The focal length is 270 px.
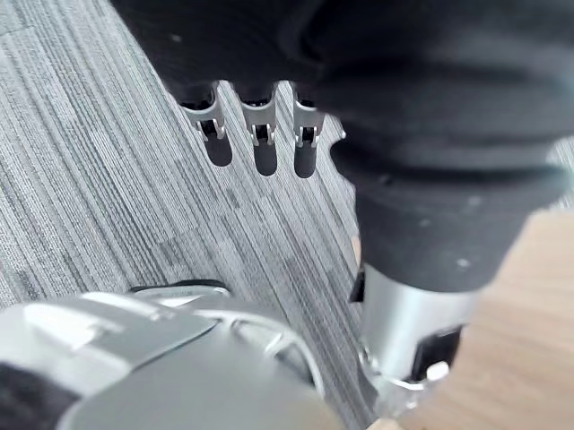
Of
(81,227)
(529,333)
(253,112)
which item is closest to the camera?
(253,112)

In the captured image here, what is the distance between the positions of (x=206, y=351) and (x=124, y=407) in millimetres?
39

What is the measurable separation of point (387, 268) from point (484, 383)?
48.7cm

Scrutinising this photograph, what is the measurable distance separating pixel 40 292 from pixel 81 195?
0.583ft

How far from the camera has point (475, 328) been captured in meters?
0.388

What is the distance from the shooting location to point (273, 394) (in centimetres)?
10.8

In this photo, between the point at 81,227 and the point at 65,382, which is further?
the point at 81,227

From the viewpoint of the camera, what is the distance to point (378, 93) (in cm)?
4.0

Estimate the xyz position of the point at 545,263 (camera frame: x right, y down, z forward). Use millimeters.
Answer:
(268, 43, 290)

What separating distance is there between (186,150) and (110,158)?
0.140m

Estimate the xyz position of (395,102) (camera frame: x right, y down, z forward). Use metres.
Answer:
(0.014, -0.017, 0.039)

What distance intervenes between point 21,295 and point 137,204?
23.1 centimetres

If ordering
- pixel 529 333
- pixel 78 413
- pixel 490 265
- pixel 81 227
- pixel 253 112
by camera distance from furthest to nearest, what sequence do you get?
pixel 81 227, pixel 529 333, pixel 253 112, pixel 78 413, pixel 490 265

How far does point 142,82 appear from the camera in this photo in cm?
56.8

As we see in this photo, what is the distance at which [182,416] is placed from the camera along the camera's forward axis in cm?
8.2

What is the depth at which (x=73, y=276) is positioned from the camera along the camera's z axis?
18.90 inches

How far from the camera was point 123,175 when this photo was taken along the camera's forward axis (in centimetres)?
53.1

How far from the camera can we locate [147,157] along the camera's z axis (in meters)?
0.551

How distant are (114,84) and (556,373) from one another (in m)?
0.836

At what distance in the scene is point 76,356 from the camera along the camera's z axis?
0.105 m

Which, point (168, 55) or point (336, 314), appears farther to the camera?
point (336, 314)

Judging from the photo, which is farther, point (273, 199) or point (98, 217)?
point (273, 199)

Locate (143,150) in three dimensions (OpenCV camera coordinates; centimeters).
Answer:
(-30.7, -14.7, 55.0)
